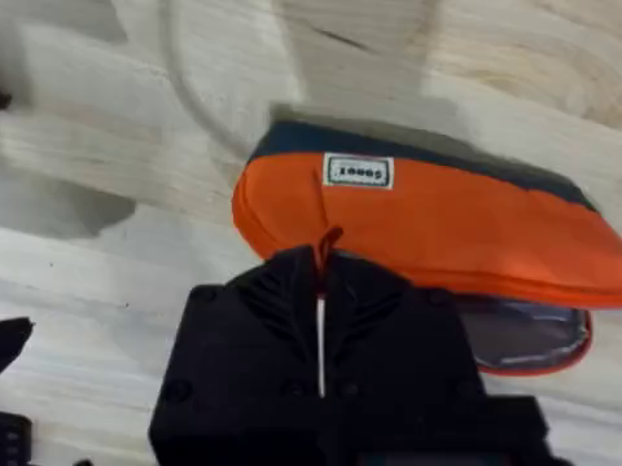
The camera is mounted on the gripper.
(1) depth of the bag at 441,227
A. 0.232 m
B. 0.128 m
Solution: A.
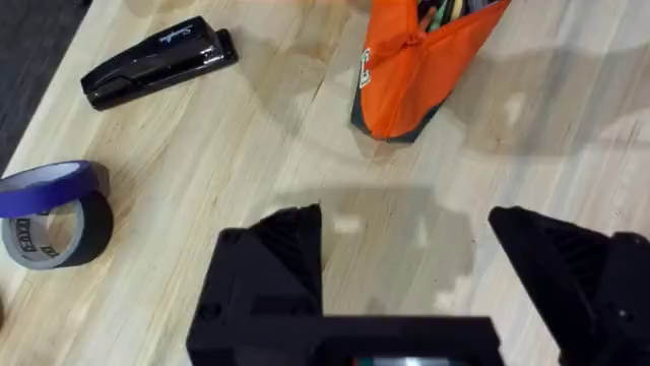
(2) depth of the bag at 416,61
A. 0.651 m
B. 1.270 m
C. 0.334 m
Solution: C.
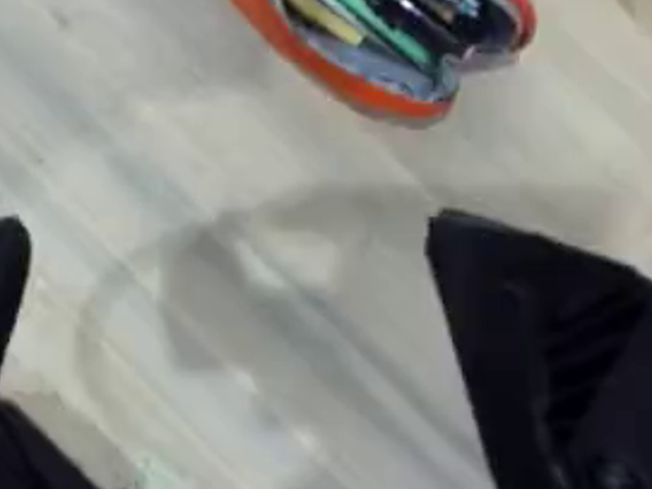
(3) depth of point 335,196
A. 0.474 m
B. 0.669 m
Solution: A.
